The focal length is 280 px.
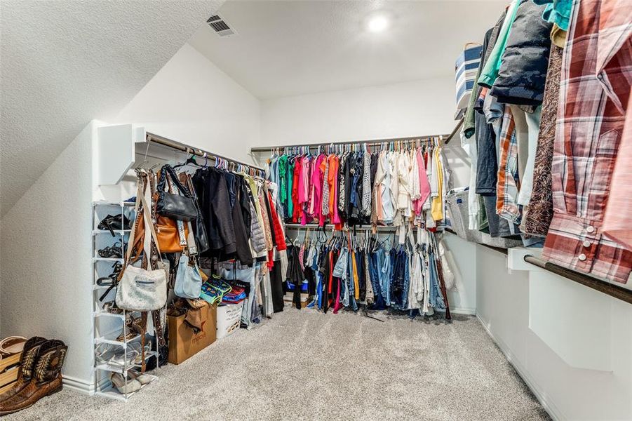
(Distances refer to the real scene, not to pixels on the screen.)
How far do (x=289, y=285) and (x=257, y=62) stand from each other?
2514mm

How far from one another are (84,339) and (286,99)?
3.20 m

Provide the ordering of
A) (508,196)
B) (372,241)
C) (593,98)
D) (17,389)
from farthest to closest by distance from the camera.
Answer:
(372,241) → (17,389) → (508,196) → (593,98)

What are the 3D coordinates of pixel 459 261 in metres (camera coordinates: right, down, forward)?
(1.61, 0.57, 3.12)

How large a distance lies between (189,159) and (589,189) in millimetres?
2341

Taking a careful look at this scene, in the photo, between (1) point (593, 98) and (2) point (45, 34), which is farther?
(2) point (45, 34)

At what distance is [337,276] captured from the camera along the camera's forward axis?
3088 mm

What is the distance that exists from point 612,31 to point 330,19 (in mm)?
2157

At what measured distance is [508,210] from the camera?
0.90 m

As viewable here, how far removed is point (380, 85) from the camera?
338cm

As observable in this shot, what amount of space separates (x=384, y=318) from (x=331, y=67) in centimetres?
272

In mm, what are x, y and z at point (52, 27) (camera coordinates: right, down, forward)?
(-1150, -802, 1213)

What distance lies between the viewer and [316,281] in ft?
10.7

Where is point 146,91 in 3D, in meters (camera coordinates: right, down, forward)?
(-1.33, -0.93, 2.18)

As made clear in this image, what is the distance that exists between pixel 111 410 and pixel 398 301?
2.50m

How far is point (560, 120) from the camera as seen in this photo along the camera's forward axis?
58 cm

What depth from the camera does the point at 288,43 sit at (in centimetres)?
253

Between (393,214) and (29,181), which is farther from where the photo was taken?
(393,214)

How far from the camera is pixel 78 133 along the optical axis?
177 cm

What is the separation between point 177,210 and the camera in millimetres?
1874

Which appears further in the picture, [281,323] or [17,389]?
[281,323]

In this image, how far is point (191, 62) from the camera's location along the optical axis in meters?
2.60

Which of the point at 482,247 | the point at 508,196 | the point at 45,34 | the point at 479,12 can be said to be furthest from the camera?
the point at 482,247
